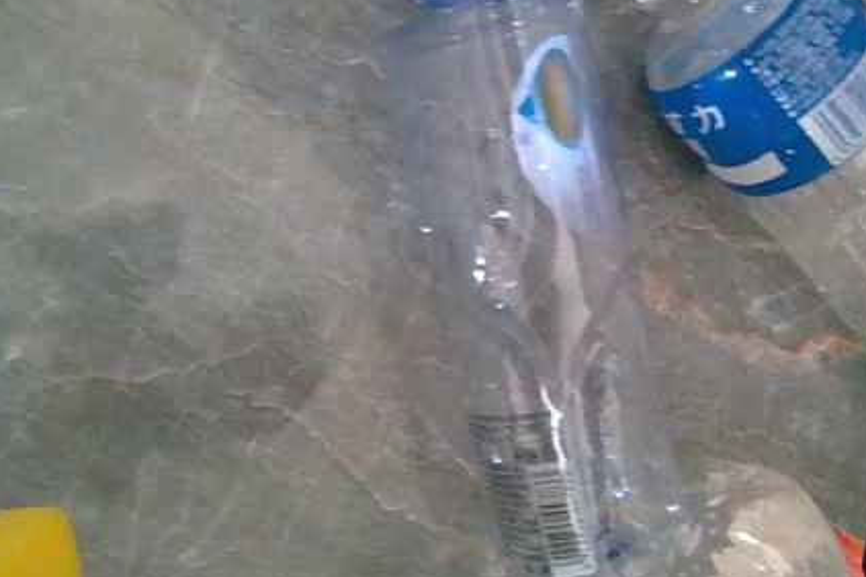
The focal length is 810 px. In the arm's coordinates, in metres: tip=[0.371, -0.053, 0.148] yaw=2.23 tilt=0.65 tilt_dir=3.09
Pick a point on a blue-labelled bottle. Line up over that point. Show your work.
Blue-labelled bottle: at (797, 107)
Going straight down, the gripper lands at: (251, 373)
Offset right in the picture ≈ 0.137 m
Offset up in the picture ≈ 0.069 m
Picture right, in the arm's axes = (cos(yaw), sin(yaw)) = (cos(2.23), sin(2.23)) = (-0.612, 0.790)
Picture up, in the arm's axes = (-sin(yaw), cos(yaw)) = (-0.790, -0.612)
Move = offset right × picture right + offset up × picture up = 0.137 × (-0.612, 0.790) + 0.069 × (-0.790, -0.612) = (-0.138, 0.066) m
Target = tip + move = (0.371, -0.053) + (-0.138, 0.066) = (0.233, 0.013) m
Distance to move = √((-0.138)² + 0.066²) = 0.153 m
Lined up before moving (within 0.02 m)? 0.153 ≥ 0.02, so no
